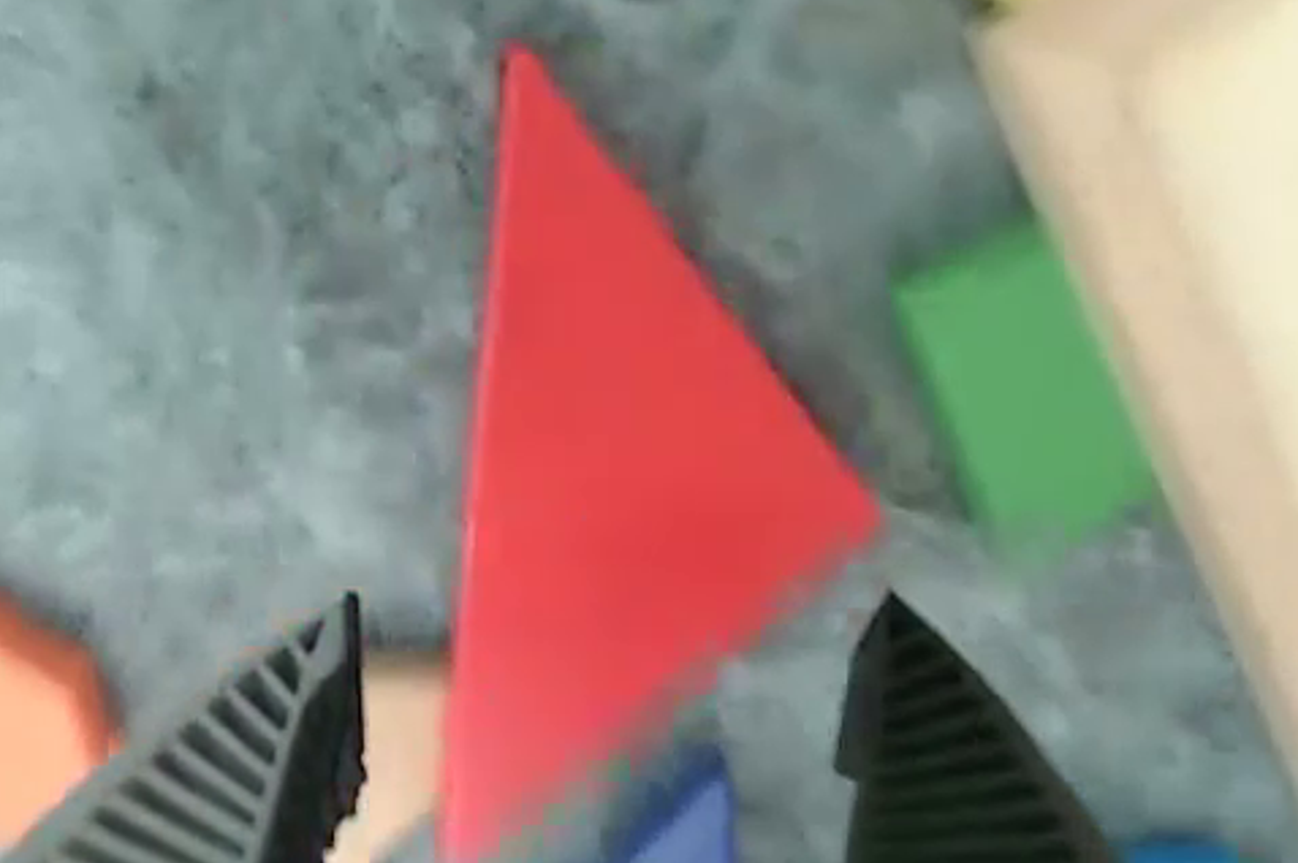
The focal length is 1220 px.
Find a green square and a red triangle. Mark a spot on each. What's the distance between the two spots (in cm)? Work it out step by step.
Green square: pixel (1003, 348), depth ≈ 13.9 cm
Red triangle: pixel (658, 497), depth ≈ 14.0 cm
Difference in the image plane ≈ 4.2 cm
Depth difference = 14.0 - 13.9 = 0.1 cm
Straight-line distance = √(difference in the image plane² + depth difference²) = √(4.2² + 0.1²) = 4.2 cm
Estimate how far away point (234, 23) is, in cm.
13.5
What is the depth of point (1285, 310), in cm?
13.7
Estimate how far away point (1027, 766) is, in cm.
9.6
